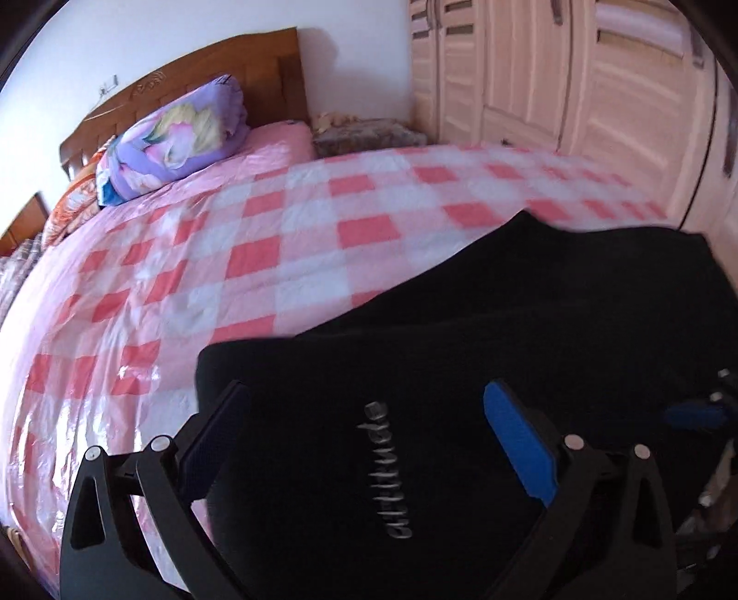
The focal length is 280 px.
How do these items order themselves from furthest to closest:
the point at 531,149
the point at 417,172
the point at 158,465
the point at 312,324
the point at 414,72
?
1. the point at 414,72
2. the point at 531,149
3. the point at 417,172
4. the point at 312,324
5. the point at 158,465

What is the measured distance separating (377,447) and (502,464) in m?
0.06

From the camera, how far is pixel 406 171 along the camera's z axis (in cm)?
34.9

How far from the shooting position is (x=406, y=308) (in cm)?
17.8

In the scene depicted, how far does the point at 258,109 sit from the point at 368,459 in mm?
1583

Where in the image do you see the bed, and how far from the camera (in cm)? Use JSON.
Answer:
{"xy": [185, 277], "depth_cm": 24.8}

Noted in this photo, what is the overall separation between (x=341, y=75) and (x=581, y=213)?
5.163 ft

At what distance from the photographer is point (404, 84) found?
1.32 metres

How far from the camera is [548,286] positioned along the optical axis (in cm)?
18.1

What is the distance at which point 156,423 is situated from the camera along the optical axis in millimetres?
150

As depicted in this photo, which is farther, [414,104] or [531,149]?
[414,104]

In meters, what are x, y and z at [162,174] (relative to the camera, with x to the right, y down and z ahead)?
(-0.772, -0.490, 0.780)

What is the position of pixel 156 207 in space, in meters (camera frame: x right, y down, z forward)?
(-0.672, -0.312, 0.683)

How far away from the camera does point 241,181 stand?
387 mm

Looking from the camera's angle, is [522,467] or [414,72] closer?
[522,467]

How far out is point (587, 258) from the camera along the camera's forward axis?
0.20m

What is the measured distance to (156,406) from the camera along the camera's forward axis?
15.8 centimetres

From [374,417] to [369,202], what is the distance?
0.24 meters
